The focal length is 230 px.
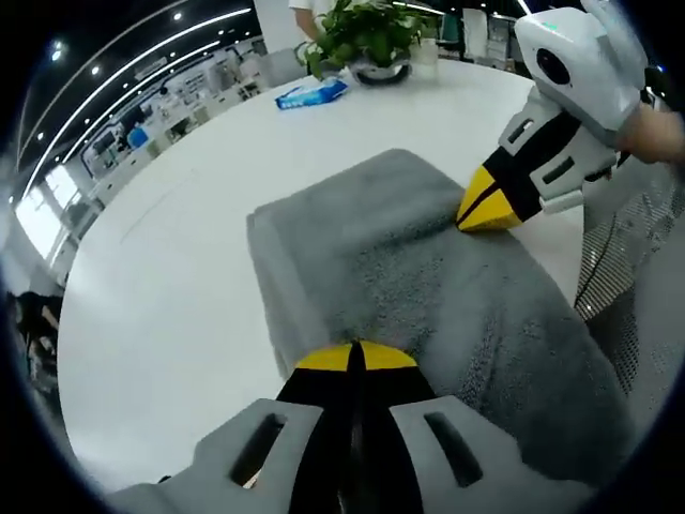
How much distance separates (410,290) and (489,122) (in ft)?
1.191

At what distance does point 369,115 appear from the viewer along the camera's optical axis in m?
0.352

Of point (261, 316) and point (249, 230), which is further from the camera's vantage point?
point (249, 230)

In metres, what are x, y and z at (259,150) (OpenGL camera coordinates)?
(-0.154, 0.168, -0.335)

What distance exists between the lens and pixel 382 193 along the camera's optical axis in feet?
0.626

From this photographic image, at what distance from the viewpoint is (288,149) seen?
0.313m

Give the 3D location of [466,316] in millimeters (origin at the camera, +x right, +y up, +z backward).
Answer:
(67, -39, -117)

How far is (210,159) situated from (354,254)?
16.47 inches

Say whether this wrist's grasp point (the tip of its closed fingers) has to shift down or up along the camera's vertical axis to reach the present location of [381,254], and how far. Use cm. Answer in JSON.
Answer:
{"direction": "up", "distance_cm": 4.8}

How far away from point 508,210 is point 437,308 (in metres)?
0.078

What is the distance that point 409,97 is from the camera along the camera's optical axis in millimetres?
406

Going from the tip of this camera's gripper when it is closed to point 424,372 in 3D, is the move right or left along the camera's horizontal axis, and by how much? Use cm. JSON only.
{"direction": "right", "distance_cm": 4.2}

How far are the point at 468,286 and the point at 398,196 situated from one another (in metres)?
0.094

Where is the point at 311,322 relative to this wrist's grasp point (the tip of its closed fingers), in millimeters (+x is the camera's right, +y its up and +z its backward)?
(-21, 6, -9)

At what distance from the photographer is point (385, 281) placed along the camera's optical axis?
0.463ft

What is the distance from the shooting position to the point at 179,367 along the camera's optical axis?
0.129 metres

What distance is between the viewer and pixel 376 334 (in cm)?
12.3

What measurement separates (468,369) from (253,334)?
140 millimetres

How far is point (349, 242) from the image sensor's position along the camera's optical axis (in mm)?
162

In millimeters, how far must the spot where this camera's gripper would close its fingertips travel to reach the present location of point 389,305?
32

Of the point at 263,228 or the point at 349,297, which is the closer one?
the point at 349,297

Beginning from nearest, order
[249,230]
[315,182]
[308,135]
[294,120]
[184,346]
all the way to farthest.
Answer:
1. [184,346]
2. [249,230]
3. [315,182]
4. [308,135]
5. [294,120]

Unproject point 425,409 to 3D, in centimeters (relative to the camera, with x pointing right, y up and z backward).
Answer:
(2.3, -4.9, -5.5)

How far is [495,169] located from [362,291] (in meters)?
0.124

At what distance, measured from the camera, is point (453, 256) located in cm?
14.5

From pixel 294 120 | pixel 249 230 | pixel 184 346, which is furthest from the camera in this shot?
pixel 294 120

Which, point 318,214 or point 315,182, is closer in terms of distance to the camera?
point 318,214
